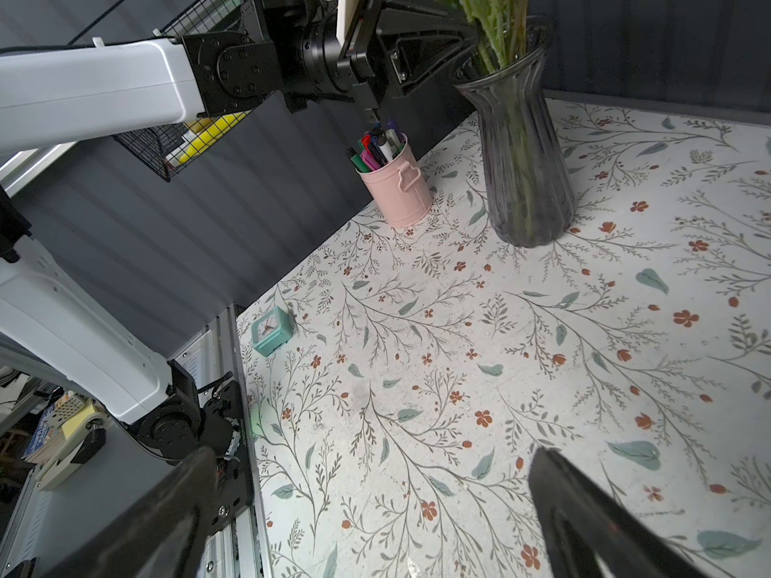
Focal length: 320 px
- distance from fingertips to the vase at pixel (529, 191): 0.350 m.
